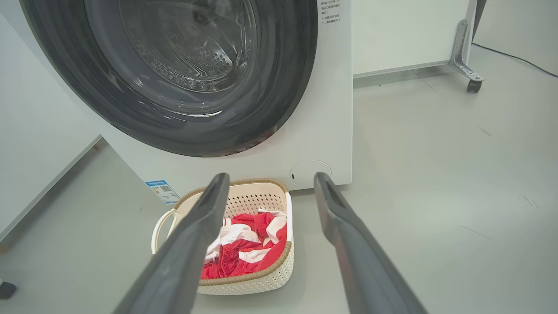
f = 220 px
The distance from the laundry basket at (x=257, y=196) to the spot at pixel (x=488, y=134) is 75.6 centimetres.
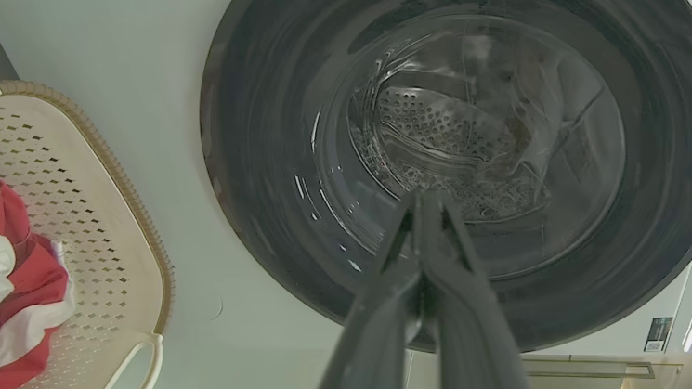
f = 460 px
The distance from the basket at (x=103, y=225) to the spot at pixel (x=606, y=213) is 51.5 centimetres.
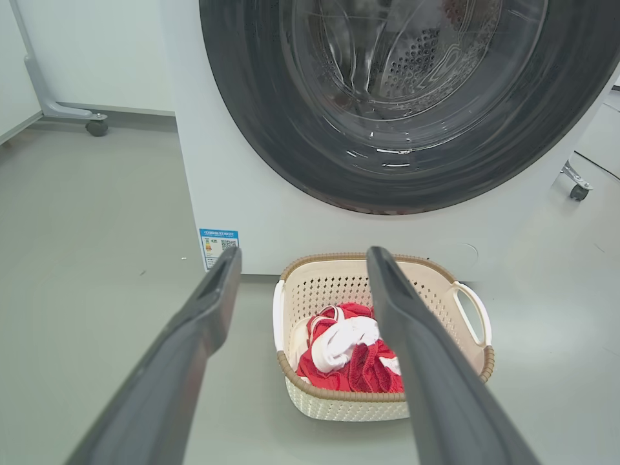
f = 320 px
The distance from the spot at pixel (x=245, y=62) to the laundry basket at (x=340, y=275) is 35.7 centimetres.
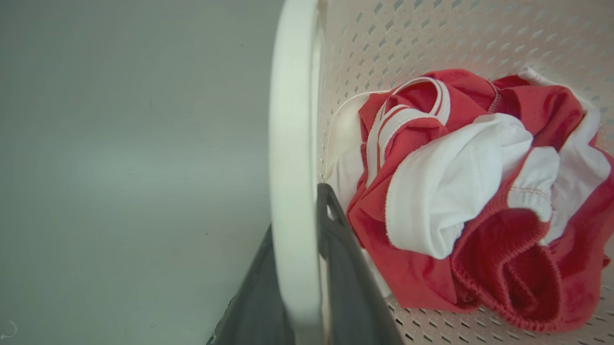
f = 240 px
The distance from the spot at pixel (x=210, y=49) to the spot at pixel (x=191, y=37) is 3.6 centimetres.
